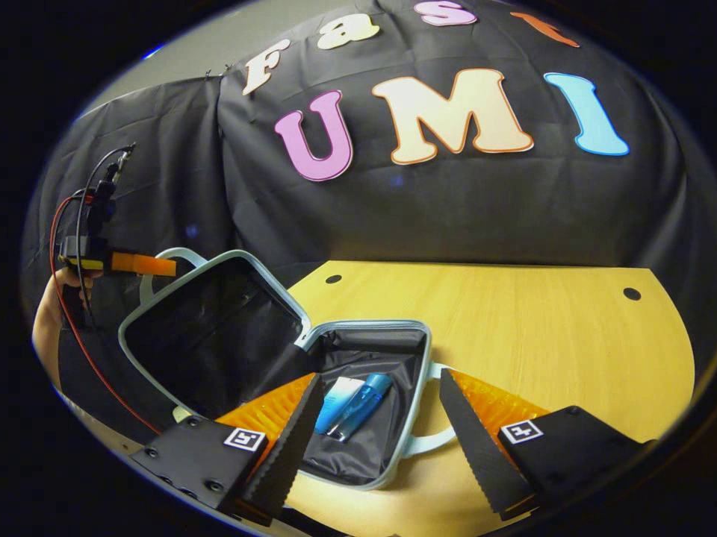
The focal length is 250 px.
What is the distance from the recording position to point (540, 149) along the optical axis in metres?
0.398

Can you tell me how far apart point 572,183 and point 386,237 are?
0.588 meters

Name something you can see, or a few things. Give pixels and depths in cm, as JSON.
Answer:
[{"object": "white-and-blue tube", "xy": [336, 394], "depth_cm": 32.4}, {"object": "suitcase", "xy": [379, 447], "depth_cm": 24.0}]

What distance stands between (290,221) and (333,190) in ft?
0.819

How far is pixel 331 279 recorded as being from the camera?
2.557 ft

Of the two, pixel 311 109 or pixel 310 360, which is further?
pixel 311 109

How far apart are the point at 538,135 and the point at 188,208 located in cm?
115.8

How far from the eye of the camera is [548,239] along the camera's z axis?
49.4 centimetres

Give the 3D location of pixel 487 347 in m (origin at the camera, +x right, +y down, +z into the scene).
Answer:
(0.227, 0.160, 0.362)

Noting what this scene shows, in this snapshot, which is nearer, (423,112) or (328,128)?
(423,112)

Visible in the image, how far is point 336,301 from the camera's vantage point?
0.641 metres

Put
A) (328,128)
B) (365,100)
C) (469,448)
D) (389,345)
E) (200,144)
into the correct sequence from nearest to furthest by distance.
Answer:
(469,448) → (389,345) → (365,100) → (328,128) → (200,144)

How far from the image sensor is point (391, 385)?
1.117ft

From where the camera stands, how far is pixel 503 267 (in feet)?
1.911

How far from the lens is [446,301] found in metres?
0.521

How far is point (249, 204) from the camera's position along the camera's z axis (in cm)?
91.1

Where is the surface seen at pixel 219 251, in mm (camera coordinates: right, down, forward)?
(-572, -81, 865)

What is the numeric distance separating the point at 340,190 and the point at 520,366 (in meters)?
0.706
